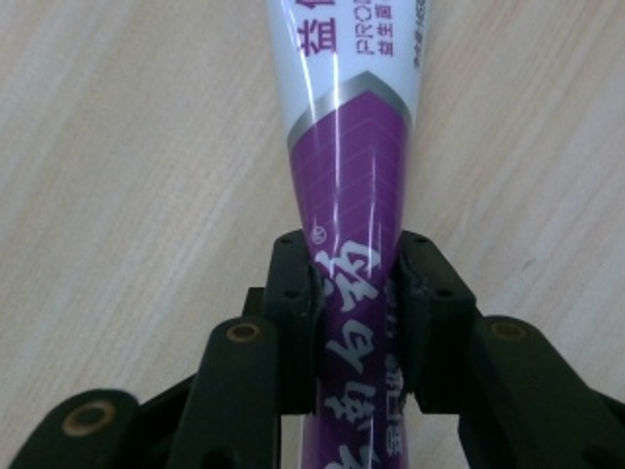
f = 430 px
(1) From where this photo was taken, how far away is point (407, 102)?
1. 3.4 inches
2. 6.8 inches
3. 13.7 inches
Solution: 1.
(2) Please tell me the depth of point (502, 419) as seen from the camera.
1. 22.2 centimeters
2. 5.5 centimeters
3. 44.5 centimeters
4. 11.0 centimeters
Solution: 2.
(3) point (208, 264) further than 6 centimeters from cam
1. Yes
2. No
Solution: 1.
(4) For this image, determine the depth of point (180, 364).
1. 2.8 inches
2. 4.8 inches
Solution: 2.
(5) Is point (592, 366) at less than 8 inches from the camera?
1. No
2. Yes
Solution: 2.
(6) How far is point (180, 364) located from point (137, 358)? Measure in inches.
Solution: 0.5 inches
